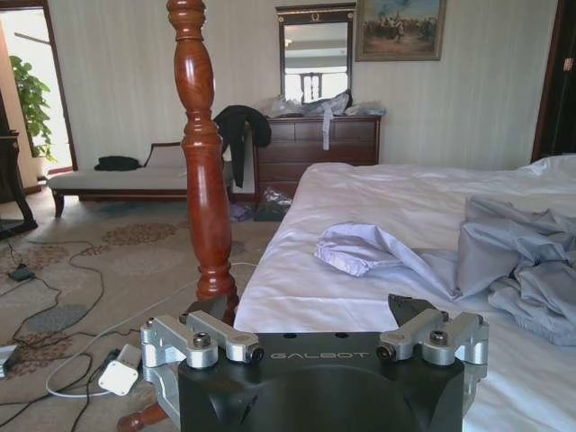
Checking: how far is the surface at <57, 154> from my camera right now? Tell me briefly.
The surface at <57, 154> lies at roughly 5.32 metres from the camera.
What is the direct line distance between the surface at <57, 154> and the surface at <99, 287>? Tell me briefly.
As the crow flies, the surface at <57, 154> to the surface at <99, 287> is 4.40 metres.
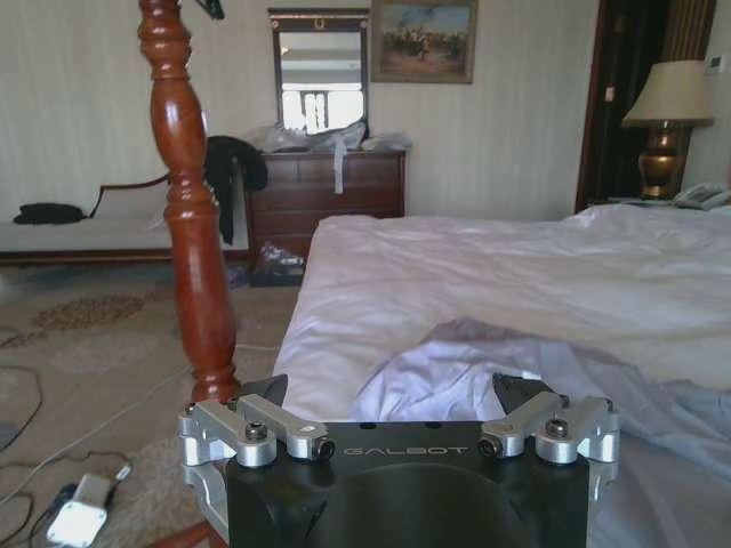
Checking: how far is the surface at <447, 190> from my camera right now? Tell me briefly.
The surface at <447, 190> lies at roughly 3.84 metres from the camera.
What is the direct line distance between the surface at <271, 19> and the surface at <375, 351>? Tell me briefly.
As the crow flies, the surface at <271, 19> to the surface at <375, 351> is 3.42 metres.
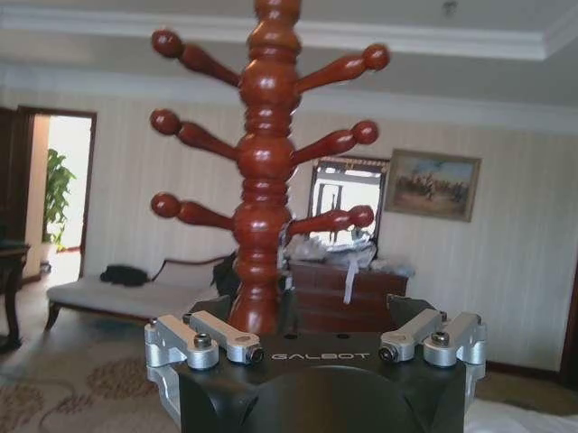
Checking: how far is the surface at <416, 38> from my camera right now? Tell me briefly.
The surface at <416, 38> lies at roughly 2.42 metres from the camera.
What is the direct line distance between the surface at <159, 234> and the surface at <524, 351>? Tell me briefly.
As the crow flies, the surface at <159, 234> to the surface at <524, 351> is 3.83 metres.
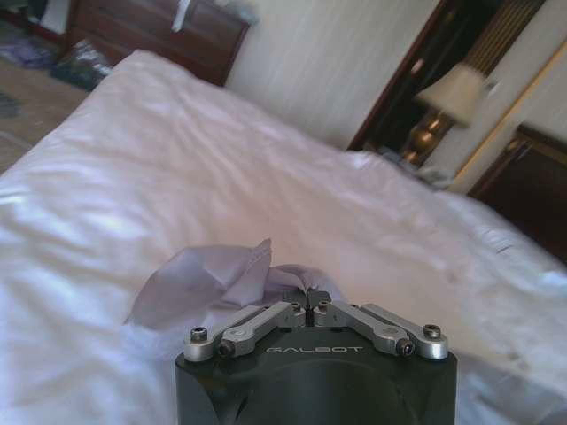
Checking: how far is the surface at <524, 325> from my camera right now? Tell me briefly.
The surface at <524, 325> lies at roughly 0.85 metres from the camera.
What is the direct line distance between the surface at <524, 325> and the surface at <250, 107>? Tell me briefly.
As the crow flies, the surface at <524, 325> to the surface at <250, 107> is 1.24 metres.
